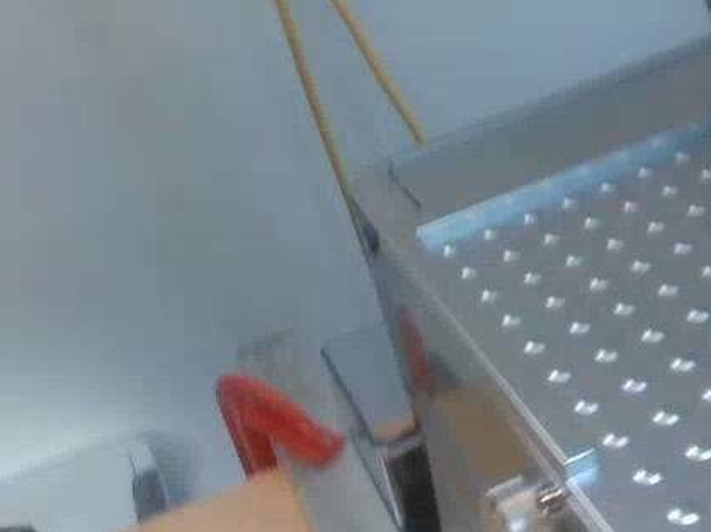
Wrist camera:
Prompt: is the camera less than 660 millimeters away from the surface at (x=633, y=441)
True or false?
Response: True.

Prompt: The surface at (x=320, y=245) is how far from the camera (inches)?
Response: 31.8 inches.

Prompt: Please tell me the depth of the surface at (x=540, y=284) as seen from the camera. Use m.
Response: 0.374 meters.

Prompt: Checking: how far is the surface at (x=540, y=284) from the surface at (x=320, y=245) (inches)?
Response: 17.5 inches.

